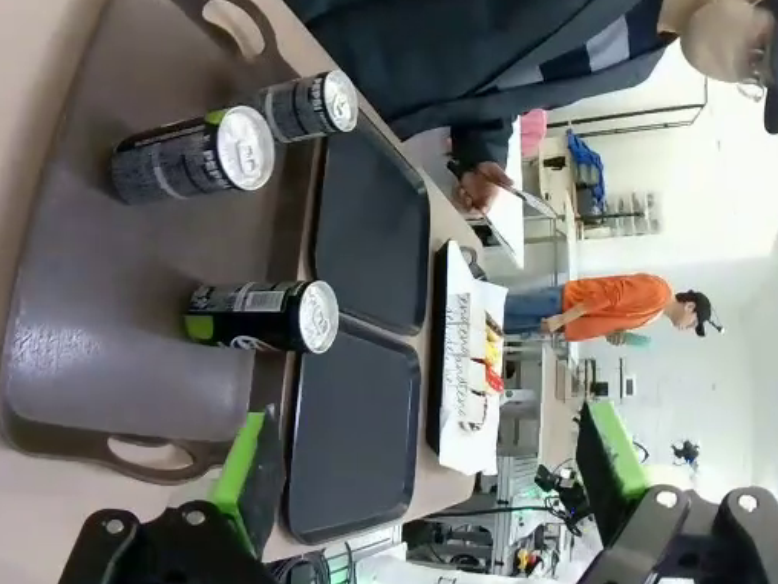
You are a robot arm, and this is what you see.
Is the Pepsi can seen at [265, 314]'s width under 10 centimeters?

yes

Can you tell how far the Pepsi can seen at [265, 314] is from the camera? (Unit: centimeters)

37.7 centimeters

